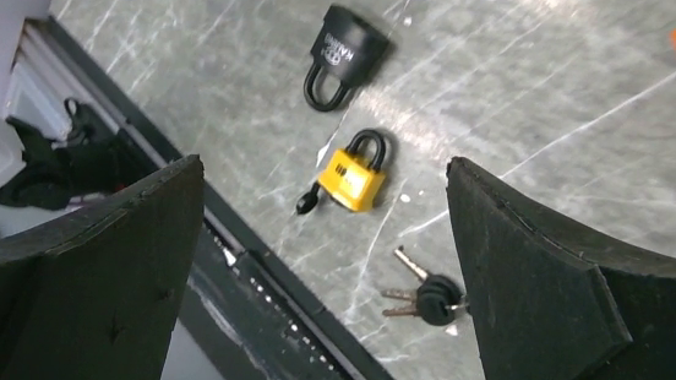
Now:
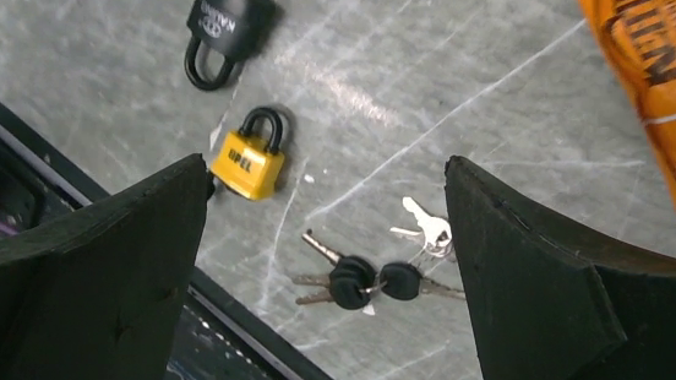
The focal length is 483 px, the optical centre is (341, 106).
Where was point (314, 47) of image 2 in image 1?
[421, 79]
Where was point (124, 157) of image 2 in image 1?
[239, 165]
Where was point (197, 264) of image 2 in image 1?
[293, 269]
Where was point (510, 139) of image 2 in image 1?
[603, 175]
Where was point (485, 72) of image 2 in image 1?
[581, 111]
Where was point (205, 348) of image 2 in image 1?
[291, 350]
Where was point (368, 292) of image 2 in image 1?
[453, 309]
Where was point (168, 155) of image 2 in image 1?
[278, 166]
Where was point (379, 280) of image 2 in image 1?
[464, 301]
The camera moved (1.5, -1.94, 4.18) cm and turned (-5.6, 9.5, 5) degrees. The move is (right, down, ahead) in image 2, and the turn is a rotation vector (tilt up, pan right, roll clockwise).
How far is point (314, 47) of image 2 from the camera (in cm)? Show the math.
Same point in image 1: (421, 79)
Lens distortion: small
Without the rotation = (421, 79) rotated by (5.6, -9.5, -5) degrees = (336, 28)
Parallax in x = 336 - 314 = 22 px
Pixels from centre = 336 - 341 = -5 px
Depth = (focal length * move right - pixels from centre * move ahead) / parallax = (483 * 1.5 - (-5) * 4.18) / 22 = (724.5 - (-20.9)) / 22 = 745.4 / 22 = 33.9 cm
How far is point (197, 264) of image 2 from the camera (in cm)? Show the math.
Same point in image 1: (293, 269)
Lens distortion: small
Without the rotation = (293, 269) rotated by (5.6, -9.5, -5) degrees = (225, 229)
Parallax in y = 229 - 264 = -35 px
Pixels from centre = 229 - 106 = 123 px
Depth = (focal length * move down - pixels from centre * move ahead) / parallax = (483 * (-1.94) - 123 * 4.18) / (-35) = (-937.02 - 514.14) / (-35) = -1451.16 / (-35) = 41.5 cm
